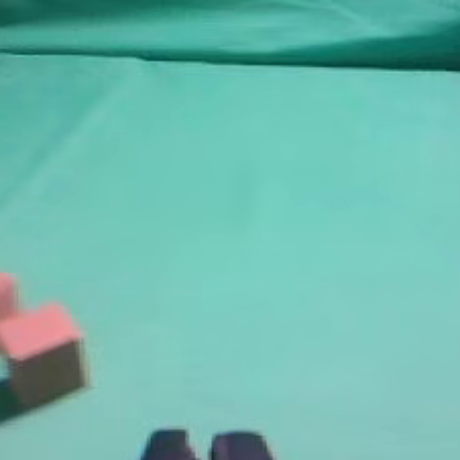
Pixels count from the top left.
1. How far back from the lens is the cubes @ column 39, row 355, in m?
I'd say 0.415 m.
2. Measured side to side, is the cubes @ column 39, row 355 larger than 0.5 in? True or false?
True.
